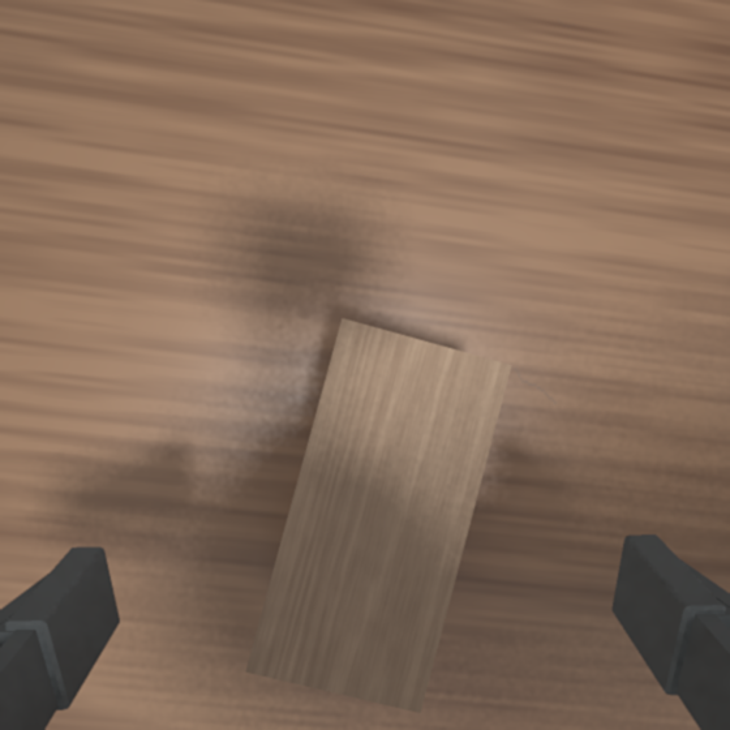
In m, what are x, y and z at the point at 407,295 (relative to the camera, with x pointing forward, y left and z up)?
(0.159, -0.015, 0.024)

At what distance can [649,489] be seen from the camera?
162mm

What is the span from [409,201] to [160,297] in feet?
0.296

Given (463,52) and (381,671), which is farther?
(463,52)

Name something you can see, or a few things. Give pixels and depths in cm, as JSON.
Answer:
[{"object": "block", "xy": [379, 518], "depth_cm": 11.3}]

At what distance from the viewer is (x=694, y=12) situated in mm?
166

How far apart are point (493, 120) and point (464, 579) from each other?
0.159 m

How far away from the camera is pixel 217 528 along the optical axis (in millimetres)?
154

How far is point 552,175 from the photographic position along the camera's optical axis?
162mm

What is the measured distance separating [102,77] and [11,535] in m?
0.153

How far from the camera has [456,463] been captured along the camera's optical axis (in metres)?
0.115

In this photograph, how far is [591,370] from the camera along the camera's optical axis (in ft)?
0.531

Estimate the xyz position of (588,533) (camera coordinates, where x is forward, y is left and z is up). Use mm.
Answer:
(161, -78, -59)

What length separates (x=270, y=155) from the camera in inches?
6.17

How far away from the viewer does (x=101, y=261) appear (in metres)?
0.153

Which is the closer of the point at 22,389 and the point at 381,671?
the point at 381,671

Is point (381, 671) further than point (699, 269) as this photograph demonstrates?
No

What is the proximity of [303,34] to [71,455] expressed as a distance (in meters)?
0.161
